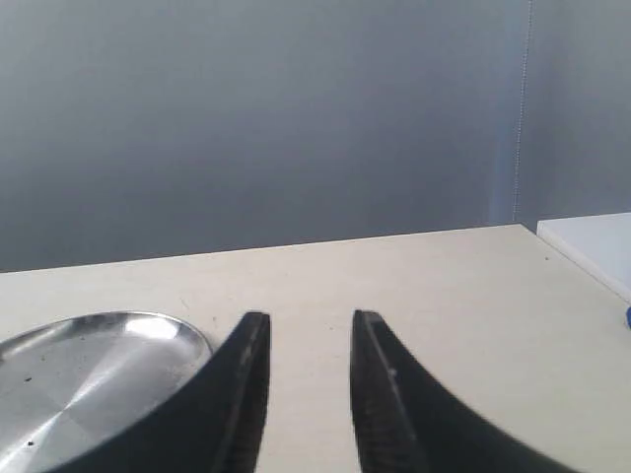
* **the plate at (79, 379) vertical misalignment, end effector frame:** 229 mm down.
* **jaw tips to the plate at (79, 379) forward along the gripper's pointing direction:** 274 mm.
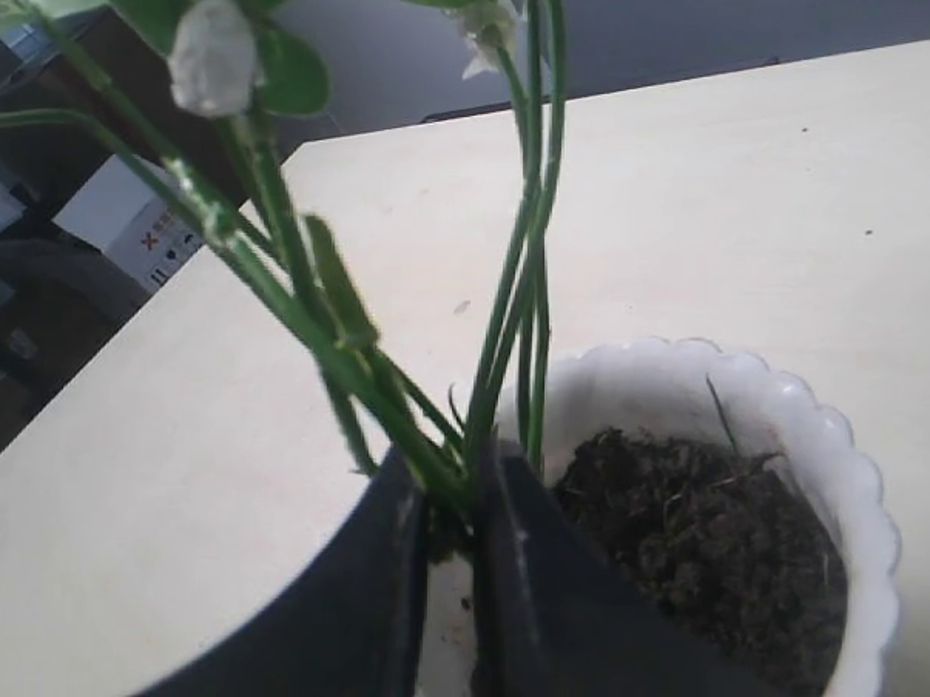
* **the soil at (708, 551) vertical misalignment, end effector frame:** 43 mm down.
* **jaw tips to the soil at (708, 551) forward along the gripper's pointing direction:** 40 mm.
